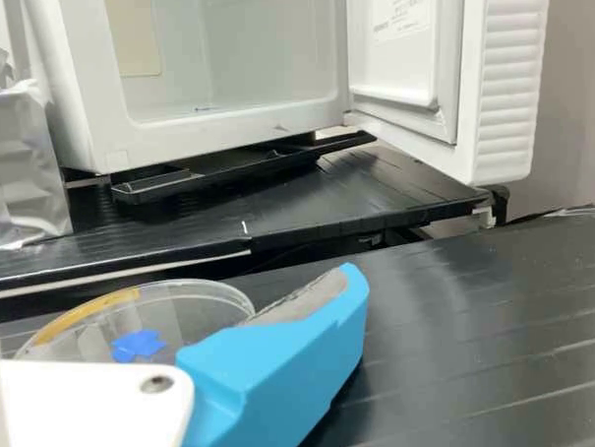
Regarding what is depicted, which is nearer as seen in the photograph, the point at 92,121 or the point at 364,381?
the point at 364,381

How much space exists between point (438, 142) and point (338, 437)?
0.208 m

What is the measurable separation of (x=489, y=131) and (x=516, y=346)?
0.121 m

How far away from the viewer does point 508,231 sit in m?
0.246

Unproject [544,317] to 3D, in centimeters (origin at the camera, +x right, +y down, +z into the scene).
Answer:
(9.6, 3.7, 17.0)

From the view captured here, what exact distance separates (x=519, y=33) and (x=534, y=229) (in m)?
0.105

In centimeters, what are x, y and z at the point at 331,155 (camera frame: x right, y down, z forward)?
(4.3, -8.5, 53.2)

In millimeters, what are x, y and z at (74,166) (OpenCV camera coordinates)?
(-199, -50, 385)

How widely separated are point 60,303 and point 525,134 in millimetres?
305

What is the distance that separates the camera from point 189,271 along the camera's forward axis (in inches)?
11.83

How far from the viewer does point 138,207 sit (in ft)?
1.314

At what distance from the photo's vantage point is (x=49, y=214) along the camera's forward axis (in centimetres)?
33.9

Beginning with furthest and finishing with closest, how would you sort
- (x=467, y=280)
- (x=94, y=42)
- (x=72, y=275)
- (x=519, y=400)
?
1. (x=94, y=42)
2. (x=72, y=275)
3. (x=467, y=280)
4. (x=519, y=400)

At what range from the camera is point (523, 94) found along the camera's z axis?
225mm

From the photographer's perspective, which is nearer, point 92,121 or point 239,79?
point 92,121

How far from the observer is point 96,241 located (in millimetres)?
326

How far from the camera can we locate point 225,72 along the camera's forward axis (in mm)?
657

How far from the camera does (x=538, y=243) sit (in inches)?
9.06

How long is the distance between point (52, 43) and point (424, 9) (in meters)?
0.279

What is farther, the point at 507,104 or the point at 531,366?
the point at 507,104

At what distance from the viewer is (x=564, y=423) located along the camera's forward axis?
0.123 m

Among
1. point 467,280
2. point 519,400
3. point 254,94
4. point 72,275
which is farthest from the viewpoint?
point 254,94

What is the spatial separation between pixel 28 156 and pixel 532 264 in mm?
341
